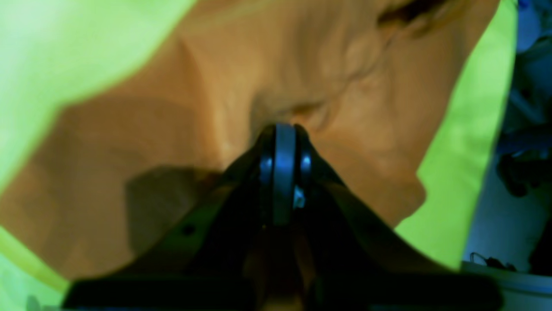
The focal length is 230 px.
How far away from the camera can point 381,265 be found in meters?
0.053

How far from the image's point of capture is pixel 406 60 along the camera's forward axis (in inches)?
7.03

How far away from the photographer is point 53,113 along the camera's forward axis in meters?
0.098

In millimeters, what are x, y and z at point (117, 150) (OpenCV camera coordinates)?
(-74, -4, 105)

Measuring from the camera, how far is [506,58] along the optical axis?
22.9 cm

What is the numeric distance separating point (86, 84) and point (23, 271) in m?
0.079

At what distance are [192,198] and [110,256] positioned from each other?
40mm

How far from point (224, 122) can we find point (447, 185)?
173 millimetres

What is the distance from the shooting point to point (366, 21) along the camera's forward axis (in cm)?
15.7

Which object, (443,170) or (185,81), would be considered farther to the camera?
(443,170)

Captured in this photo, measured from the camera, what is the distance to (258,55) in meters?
0.131

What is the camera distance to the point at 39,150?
95mm

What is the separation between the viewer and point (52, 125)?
0.320ft

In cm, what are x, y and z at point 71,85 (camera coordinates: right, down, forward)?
(-9.2, -3.2, 10.1)

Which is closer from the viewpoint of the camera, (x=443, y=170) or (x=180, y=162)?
(x=180, y=162)

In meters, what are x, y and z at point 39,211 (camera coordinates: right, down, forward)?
(-0.097, 0.022, 0.093)

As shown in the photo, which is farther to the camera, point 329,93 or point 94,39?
point 329,93

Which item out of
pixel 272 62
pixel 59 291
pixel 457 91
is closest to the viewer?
pixel 59 291

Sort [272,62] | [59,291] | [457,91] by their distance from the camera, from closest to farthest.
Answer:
[59,291]
[272,62]
[457,91]

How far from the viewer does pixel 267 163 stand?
9.7cm

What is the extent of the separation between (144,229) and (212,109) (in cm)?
6.5

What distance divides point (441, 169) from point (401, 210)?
0.180 feet

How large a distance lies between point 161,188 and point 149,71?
5.7 centimetres
